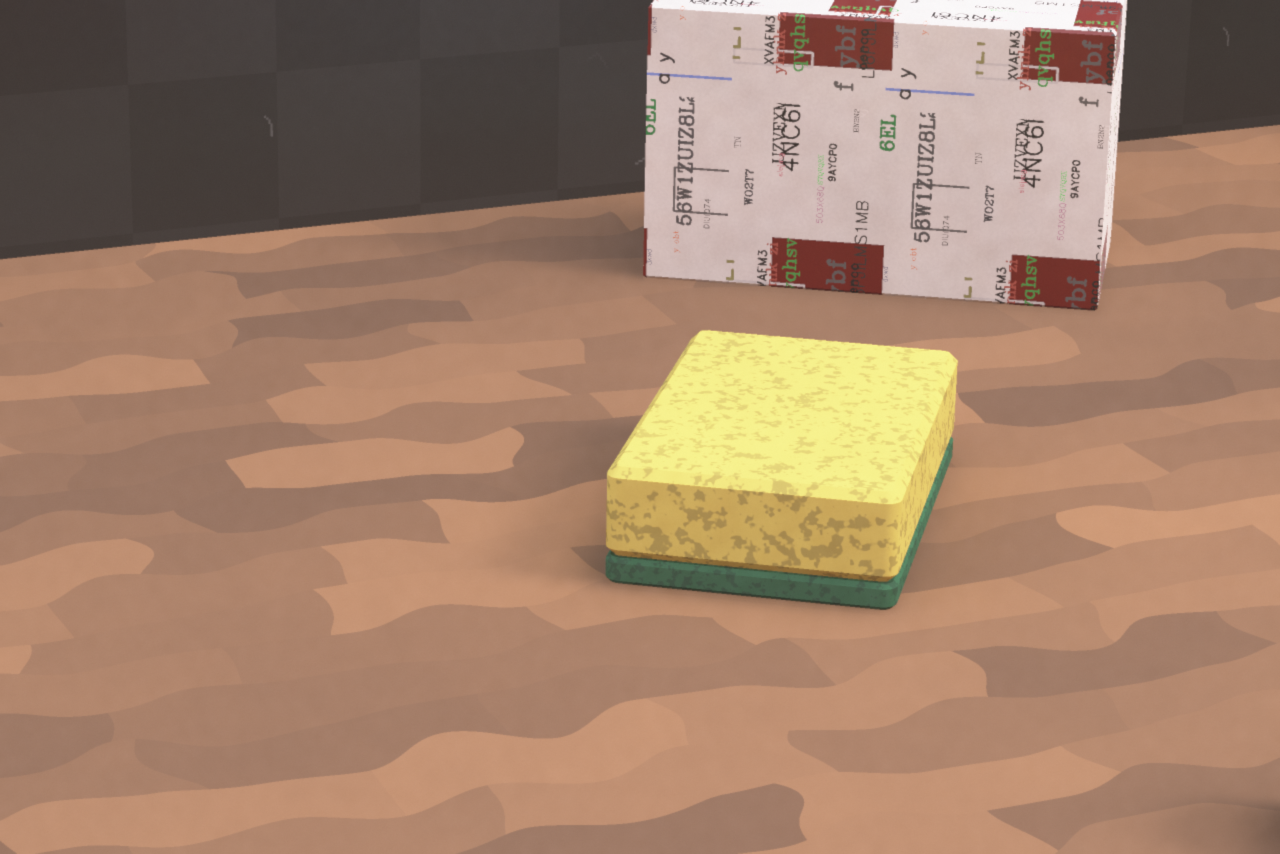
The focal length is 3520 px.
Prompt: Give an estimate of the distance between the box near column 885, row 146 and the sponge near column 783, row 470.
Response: 204 millimetres

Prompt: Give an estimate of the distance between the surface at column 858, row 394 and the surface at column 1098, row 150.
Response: 160 millimetres

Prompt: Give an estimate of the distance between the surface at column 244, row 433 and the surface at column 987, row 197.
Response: 216 millimetres

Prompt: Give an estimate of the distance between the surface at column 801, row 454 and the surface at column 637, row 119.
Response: 410 millimetres

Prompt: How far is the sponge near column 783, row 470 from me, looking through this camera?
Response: 742 millimetres

